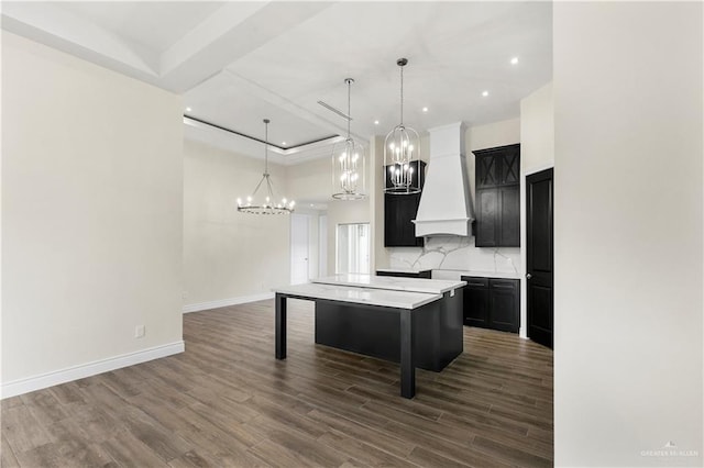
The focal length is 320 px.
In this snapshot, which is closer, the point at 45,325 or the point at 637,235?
the point at 637,235

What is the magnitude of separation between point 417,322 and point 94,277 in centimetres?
332

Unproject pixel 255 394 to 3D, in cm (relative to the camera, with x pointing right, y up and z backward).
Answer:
(-83, -140, -278)

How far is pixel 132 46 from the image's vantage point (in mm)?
3379

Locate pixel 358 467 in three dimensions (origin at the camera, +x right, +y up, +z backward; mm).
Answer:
(35, -1357, -1864)

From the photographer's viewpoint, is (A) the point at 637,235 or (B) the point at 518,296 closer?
(A) the point at 637,235

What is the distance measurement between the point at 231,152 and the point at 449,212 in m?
4.82

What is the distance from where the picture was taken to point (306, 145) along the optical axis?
276 inches

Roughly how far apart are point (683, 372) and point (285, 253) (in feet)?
25.2

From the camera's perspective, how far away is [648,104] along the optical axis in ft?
4.19

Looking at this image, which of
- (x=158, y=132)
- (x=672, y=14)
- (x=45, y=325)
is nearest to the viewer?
(x=672, y=14)

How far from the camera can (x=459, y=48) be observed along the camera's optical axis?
3396 mm

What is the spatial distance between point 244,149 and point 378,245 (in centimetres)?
362

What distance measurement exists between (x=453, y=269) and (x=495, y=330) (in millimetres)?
1234

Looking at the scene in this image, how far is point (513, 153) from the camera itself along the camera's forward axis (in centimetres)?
502

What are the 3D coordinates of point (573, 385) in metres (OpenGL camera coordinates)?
(0.99, -0.68, -1.43)

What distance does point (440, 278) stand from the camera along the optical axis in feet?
19.3

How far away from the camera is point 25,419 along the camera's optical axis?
2.41 m

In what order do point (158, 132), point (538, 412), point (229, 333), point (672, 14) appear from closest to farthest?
1. point (672, 14)
2. point (538, 412)
3. point (158, 132)
4. point (229, 333)

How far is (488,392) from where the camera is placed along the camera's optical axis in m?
2.83

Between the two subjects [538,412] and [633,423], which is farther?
[538,412]

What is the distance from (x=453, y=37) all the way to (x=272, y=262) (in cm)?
621

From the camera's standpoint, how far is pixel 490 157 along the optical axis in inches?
207
